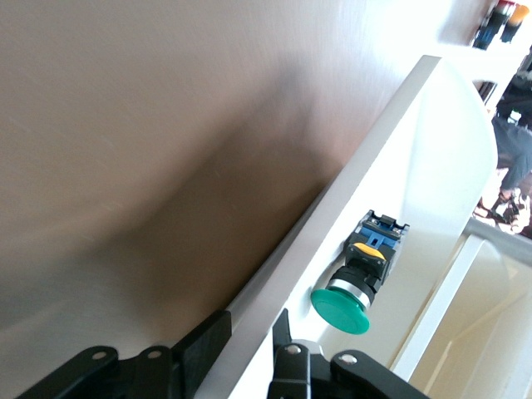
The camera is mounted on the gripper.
Along the approach vector, what's the offset from the TCP to the green button (cm)?
2.4
aligned with the green button within 4 centimetres? Yes or no?
no
